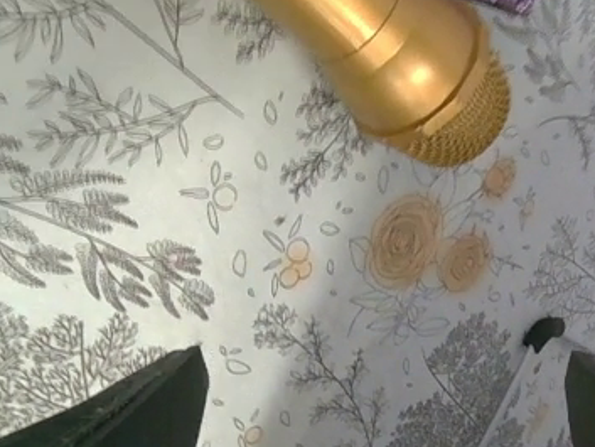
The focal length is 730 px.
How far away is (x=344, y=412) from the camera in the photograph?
0.29m

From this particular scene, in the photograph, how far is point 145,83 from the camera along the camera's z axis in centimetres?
20.3

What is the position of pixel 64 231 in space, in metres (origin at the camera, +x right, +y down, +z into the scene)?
(-0.061, 0.003, 0.203)

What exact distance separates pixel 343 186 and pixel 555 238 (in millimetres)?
143

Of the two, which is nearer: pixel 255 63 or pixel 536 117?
pixel 255 63

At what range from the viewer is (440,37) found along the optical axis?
0.20 m

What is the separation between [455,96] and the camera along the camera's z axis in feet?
0.67

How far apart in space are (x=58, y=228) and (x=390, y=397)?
164mm

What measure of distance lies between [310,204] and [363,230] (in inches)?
1.10

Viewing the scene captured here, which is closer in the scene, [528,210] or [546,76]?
[546,76]

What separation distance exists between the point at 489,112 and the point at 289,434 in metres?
0.14

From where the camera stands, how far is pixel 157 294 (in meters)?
0.23

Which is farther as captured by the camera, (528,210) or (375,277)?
(528,210)

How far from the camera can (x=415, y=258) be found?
28.9 centimetres

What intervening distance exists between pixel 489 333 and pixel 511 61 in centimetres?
12.8

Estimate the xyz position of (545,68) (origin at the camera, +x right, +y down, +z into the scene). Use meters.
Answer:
(0.104, -0.065, 0.298)

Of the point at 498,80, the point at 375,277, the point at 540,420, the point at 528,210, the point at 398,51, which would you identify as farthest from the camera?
the point at 540,420

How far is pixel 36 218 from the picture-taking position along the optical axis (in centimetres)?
19.8

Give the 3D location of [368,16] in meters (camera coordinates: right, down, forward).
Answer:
(0.019, -0.053, 0.190)

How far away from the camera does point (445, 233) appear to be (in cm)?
29.5

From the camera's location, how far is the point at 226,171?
0.23 meters

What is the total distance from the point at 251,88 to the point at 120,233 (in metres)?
0.06

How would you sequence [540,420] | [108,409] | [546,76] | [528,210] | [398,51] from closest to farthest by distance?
[108,409], [398,51], [546,76], [528,210], [540,420]
